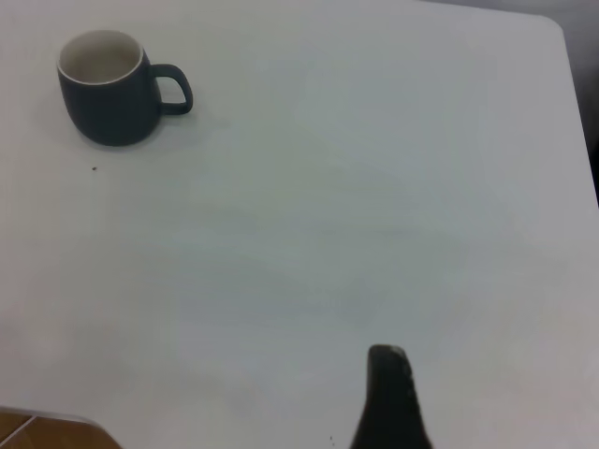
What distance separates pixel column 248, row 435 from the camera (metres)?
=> 0.459 meters
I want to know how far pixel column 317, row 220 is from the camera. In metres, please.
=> 0.568 meters
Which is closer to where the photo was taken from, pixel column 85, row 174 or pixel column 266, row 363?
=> Pixel column 266, row 363
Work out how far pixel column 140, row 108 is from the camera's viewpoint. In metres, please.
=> 0.578 meters
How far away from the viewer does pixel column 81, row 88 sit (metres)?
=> 0.533 meters
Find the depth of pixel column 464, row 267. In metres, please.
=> 0.545 meters
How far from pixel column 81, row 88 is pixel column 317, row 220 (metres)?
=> 0.254 meters
